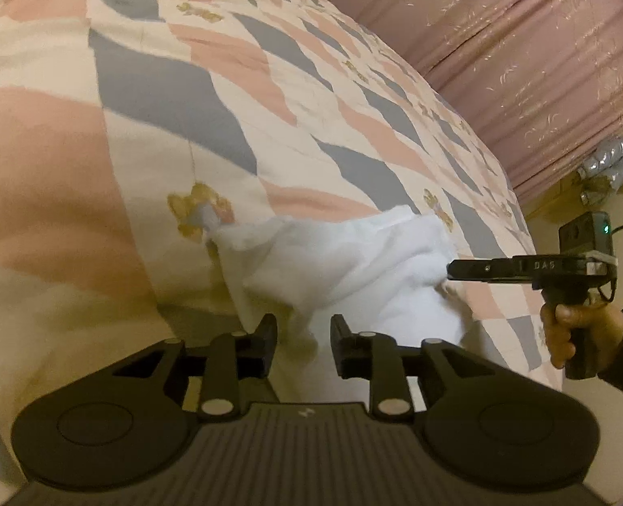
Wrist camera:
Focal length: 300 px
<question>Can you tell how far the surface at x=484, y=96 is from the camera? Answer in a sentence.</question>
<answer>From where the picture was taken, the surface at x=484, y=96 is about 141.7 cm away.</answer>
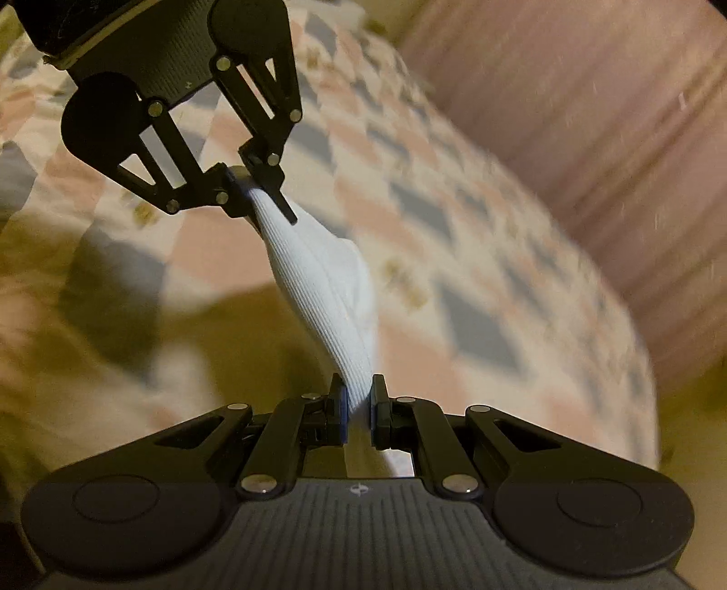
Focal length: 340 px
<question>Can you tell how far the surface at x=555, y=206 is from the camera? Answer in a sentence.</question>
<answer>From where the picture was taken, the surface at x=555, y=206 is about 149.9 cm away.</answer>
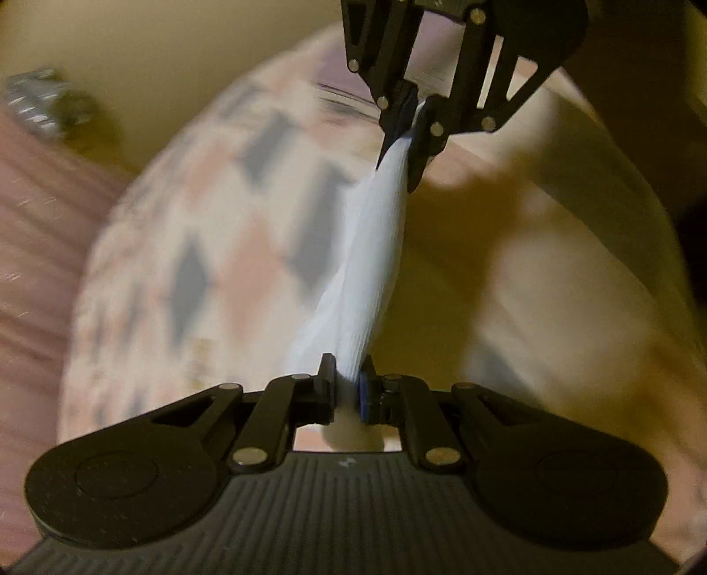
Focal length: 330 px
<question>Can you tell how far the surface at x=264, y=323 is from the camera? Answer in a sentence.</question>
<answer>From where the picture was taken, the surface at x=264, y=323 is about 34.1 cm away.</answer>
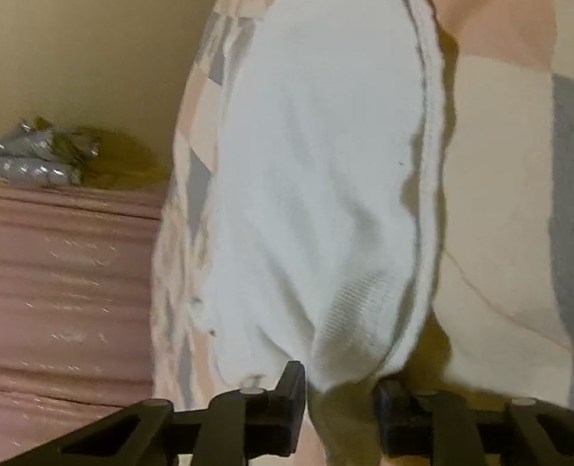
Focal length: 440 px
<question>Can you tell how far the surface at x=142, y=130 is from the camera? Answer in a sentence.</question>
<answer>From where the picture was taken, the surface at x=142, y=130 is about 236.7 cm away.</answer>
